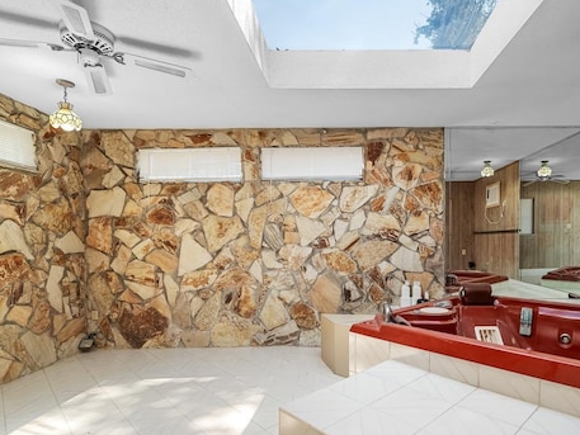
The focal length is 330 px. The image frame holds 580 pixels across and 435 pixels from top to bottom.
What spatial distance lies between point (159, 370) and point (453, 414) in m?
2.47

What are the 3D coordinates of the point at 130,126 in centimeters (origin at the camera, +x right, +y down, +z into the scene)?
(-161, -92, 354)

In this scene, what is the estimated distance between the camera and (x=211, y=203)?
3.52 meters

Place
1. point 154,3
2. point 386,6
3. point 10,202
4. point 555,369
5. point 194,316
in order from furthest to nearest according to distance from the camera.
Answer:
point 194,316
point 10,202
point 386,6
point 154,3
point 555,369

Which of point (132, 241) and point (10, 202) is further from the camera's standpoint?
point (132, 241)

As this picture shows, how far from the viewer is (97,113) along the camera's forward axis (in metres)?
3.18

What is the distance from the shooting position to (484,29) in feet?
7.10

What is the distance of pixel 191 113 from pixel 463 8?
232 centimetres

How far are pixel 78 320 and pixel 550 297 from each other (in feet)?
15.1

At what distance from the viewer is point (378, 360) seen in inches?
71.6

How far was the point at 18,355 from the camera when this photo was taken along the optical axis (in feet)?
9.36

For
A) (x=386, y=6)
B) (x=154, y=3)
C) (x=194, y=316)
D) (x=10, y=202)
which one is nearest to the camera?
(x=154, y=3)

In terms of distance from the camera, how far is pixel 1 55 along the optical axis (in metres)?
2.25

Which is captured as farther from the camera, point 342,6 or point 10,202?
point 10,202

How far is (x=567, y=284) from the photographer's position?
2942 mm

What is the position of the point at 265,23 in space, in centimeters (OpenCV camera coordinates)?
(-15, -132, 233)

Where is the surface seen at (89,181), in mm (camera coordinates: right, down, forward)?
(-2095, -360, 3674)

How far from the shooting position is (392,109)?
2862 millimetres

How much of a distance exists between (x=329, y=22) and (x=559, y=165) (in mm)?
2687

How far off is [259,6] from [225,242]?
212 cm

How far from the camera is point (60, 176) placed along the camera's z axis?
3.41 metres

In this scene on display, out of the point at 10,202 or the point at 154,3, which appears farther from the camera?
the point at 10,202

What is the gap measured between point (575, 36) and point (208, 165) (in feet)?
10.0
